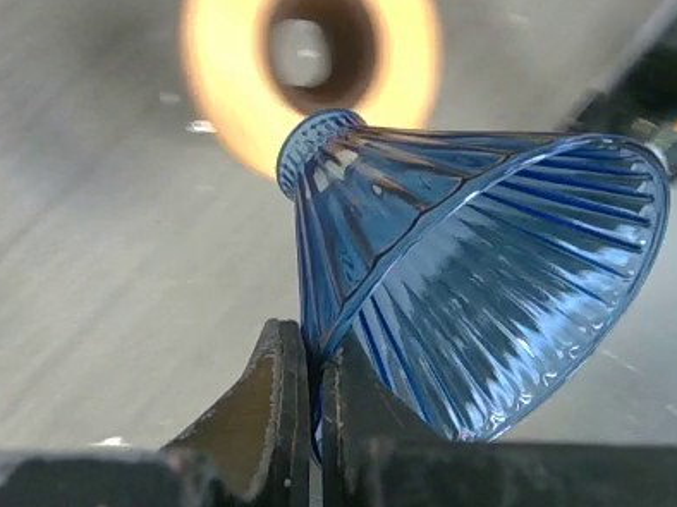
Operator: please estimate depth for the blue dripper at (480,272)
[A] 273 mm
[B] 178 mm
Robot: B
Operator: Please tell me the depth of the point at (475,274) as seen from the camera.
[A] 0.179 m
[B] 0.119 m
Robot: A
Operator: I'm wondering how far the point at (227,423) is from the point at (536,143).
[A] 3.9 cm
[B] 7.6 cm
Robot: B
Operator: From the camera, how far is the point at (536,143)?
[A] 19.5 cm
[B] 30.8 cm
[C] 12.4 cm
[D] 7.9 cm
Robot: C
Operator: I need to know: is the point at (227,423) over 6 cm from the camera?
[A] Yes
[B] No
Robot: A
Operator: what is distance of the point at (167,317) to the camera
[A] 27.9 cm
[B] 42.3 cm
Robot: B
